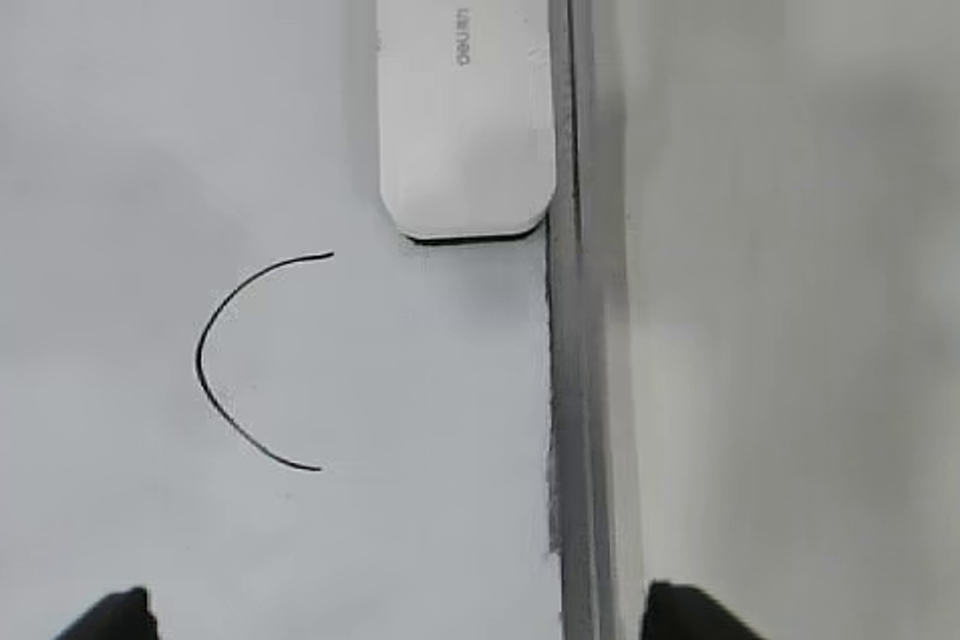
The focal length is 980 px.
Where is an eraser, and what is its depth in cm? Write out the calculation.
Location: (459, 121)
Edges: (377, 120), (554, 120)
Span in the image = 554 - 377 = 177 px
Real span ≈ 6.4 cm
Distance from the camera = focal length * real span / span in the image = 980 * 6.4 / 177 = 35.4 cm
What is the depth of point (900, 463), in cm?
33.8
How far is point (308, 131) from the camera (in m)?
0.381
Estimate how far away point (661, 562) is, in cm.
33.6
